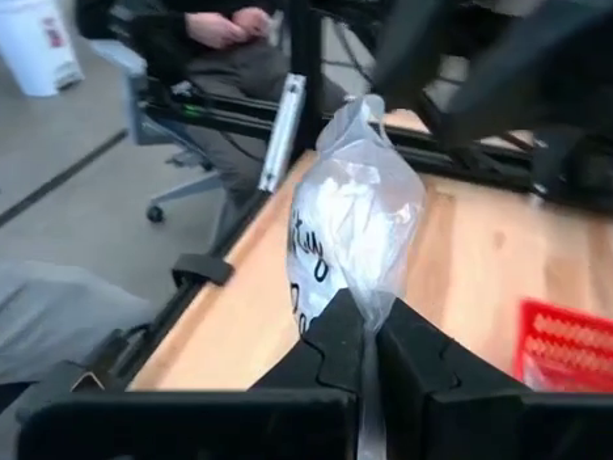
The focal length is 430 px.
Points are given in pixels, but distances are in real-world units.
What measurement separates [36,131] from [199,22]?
5.368 feet

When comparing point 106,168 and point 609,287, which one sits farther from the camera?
point 106,168

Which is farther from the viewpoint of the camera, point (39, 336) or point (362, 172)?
point (39, 336)

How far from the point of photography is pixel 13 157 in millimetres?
2119

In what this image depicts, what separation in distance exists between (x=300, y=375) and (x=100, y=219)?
1.91m

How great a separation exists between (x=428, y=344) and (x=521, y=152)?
21.73 inches

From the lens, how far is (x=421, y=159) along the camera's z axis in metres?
0.56

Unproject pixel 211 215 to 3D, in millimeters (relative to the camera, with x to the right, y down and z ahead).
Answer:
(-389, -59, 1770)

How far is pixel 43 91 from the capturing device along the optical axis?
256.0 centimetres

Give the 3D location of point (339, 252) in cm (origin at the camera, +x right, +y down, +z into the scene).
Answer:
(0.9, 0.6, 11.2)

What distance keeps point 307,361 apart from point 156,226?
1773 millimetres

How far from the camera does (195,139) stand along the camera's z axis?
1162 millimetres

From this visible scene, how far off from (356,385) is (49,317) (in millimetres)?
792

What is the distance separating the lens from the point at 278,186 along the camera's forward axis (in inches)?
21.39

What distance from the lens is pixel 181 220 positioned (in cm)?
175.0

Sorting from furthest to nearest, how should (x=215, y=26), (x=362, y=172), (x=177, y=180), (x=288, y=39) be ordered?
(x=177, y=180), (x=215, y=26), (x=288, y=39), (x=362, y=172)

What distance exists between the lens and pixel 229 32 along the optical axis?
3.841 feet

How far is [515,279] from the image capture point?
42.2 centimetres

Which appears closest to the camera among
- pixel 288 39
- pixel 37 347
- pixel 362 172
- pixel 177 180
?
pixel 362 172

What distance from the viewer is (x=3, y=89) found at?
2679 millimetres

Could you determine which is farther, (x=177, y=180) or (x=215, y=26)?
(x=177, y=180)

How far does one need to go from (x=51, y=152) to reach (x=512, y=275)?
91.01 inches

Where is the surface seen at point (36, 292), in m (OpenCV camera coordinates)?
(-0.451, 0.105, 0.724)
